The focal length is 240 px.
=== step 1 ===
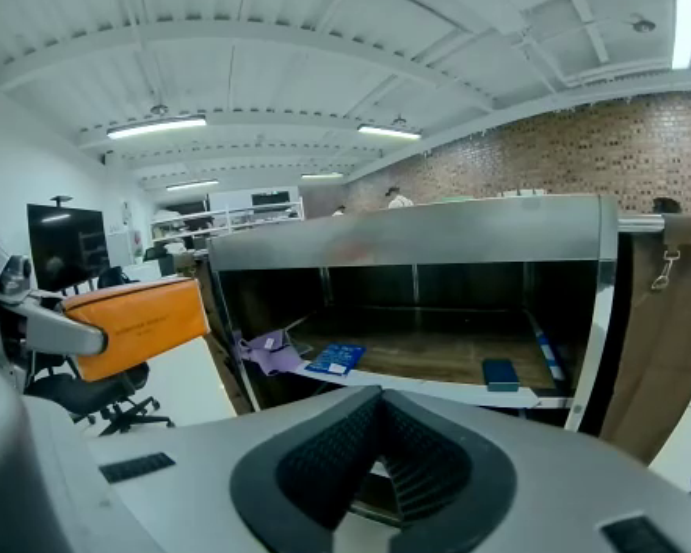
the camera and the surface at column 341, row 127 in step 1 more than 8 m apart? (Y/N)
N.

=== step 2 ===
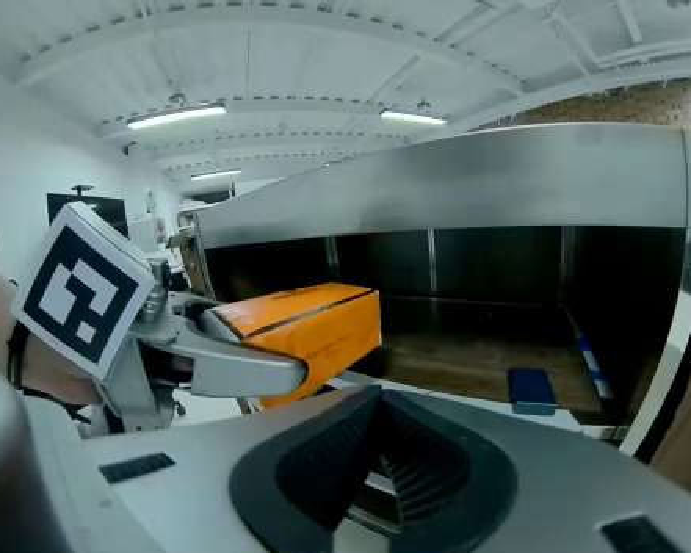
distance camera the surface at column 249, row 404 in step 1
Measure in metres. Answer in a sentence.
Seen from the camera, the surface at column 249, row 404 in step 1 lies at a depth of 0.685 m.

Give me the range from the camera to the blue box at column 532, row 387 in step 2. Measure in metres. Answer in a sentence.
The z-distance from the camera to the blue box at column 532, row 387 in step 2 is 0.227 m.

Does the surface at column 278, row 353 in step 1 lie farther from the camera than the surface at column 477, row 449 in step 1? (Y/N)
Y.

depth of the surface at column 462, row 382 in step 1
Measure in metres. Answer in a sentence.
The surface at column 462, row 382 in step 1 is at a depth of 0.364 m.

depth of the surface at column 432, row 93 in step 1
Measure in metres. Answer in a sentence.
The surface at column 432, row 93 in step 1 is at a depth of 2.628 m.

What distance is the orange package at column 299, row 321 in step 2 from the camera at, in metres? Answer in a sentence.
The orange package at column 299, row 321 in step 2 sits 0.192 m from the camera.

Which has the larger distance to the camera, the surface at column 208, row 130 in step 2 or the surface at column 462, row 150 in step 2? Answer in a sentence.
Ranking the surface at column 208, row 130 in step 2 and the surface at column 462, row 150 in step 2 by depth, the farther comes out as the surface at column 208, row 130 in step 2.

